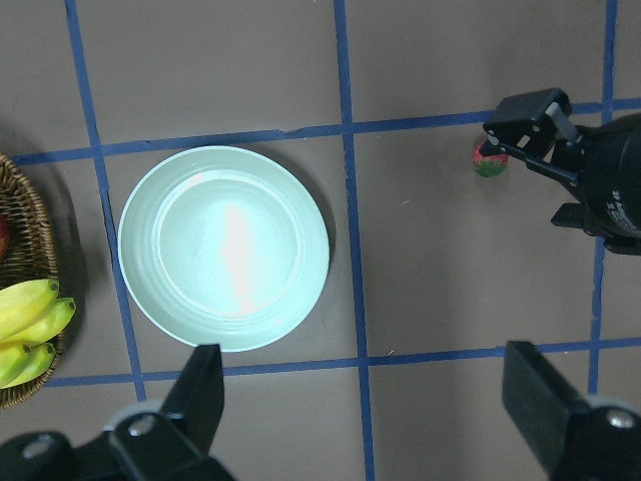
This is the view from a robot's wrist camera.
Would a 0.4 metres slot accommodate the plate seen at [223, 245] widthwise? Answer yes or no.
yes
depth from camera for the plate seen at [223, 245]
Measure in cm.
45.6 centimetres
